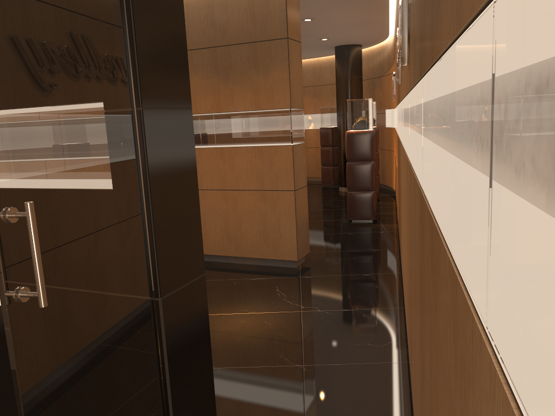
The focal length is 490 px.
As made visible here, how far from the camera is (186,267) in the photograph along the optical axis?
248 centimetres

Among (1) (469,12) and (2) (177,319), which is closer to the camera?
(1) (469,12)

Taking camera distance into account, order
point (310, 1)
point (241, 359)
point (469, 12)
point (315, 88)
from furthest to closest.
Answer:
point (315, 88) > point (310, 1) > point (241, 359) > point (469, 12)

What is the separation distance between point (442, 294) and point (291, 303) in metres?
3.65

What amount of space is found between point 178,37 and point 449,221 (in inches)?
71.8

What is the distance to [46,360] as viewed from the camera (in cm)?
157

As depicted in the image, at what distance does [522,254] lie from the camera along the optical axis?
0.45 meters

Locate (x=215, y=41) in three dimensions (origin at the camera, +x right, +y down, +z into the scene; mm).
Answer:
(-717, -1911, 5621)

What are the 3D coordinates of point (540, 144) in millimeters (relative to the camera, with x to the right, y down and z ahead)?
(209, -51, 388)

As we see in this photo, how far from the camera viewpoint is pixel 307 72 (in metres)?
13.3

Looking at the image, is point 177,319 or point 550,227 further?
point 177,319

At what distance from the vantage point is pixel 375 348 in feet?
12.1

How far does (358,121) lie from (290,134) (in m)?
2.70

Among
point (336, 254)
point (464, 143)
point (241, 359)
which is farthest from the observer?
point (336, 254)

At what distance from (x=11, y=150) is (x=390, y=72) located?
10082 millimetres

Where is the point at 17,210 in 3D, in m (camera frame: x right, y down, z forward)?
(-0.77, 0.01, 1.45)

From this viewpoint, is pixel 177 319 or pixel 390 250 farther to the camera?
pixel 390 250

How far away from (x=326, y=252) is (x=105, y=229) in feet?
15.3

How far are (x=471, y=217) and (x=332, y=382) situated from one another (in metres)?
2.77

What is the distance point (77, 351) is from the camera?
5.66ft

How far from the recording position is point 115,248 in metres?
1.97

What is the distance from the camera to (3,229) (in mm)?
1402

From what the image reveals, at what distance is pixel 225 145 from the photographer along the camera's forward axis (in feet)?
19.1
